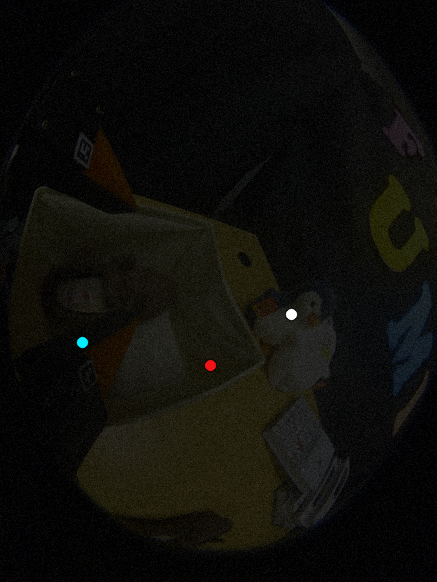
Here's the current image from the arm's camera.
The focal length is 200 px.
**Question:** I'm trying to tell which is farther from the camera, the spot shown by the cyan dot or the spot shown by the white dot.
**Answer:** the spot shown by the white dot

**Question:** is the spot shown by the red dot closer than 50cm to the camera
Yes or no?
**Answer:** yes

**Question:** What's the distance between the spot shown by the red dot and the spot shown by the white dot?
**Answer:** 21.6cm

